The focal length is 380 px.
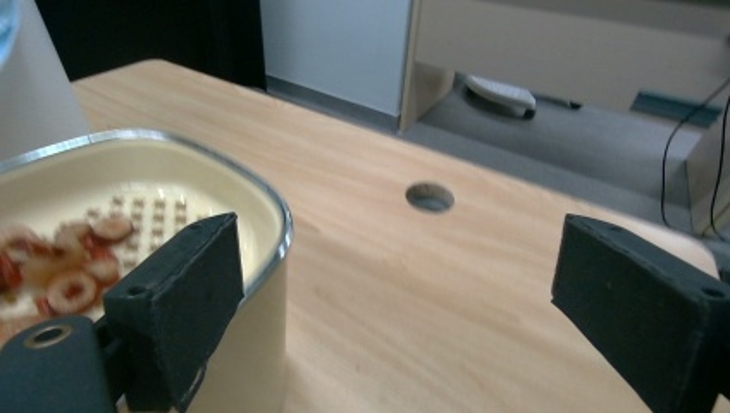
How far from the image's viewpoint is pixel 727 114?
1.069 metres

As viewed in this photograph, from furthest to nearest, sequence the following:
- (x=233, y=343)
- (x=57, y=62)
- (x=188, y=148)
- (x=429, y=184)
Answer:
(x=429, y=184) > (x=57, y=62) > (x=188, y=148) > (x=233, y=343)

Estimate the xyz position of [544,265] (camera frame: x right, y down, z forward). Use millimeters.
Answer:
(153, 51, 317)

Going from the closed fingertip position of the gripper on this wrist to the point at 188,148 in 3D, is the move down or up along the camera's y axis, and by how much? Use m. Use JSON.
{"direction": "up", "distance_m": 0.036}

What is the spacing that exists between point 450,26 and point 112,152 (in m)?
1.386

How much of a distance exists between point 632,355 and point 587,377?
216mm

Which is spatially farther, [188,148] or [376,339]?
[376,339]

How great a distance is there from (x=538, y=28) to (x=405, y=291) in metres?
1.235

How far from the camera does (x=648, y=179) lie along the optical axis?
58.80 inches

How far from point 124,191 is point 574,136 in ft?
6.298

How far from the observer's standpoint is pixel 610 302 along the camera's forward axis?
0.073 meters

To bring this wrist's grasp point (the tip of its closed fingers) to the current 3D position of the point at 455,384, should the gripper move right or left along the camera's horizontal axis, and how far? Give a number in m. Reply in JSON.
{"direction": "right", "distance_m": 0.048}

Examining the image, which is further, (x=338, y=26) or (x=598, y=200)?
(x=338, y=26)

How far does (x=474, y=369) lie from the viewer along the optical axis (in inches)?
9.56

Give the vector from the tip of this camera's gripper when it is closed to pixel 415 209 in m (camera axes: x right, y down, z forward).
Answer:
(0.041, -0.004, 0.252)

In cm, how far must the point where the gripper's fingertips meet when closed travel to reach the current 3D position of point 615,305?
5.8

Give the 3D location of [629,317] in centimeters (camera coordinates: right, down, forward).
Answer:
(4.9, 2.1, 6.9)

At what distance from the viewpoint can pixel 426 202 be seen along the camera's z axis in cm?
37.9

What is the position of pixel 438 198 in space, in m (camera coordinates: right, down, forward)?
(0.076, -0.007, 0.386)

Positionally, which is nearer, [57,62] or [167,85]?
[57,62]

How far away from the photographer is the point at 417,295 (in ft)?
0.937

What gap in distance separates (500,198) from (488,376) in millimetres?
195

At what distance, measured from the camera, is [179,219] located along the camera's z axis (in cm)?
18.7

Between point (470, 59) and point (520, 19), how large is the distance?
0.691ft

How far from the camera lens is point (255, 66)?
162.4cm

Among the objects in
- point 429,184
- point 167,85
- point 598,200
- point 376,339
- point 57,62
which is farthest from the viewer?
point 598,200

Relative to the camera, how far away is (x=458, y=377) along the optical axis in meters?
0.238
